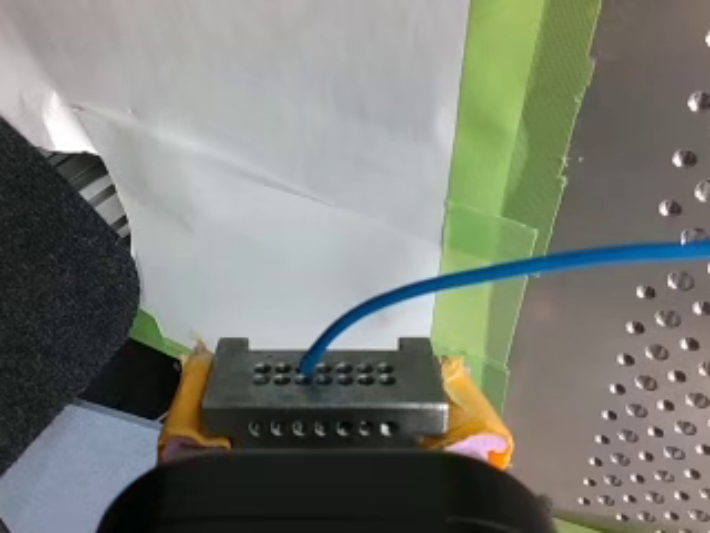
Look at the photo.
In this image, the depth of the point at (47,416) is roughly 447 millimeters.
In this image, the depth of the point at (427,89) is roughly 257 millimeters.
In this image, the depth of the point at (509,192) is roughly 266 millimeters.
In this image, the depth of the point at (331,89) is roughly 285 millimeters.
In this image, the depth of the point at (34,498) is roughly 629 millimeters.
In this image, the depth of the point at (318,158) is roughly 315 millimeters.
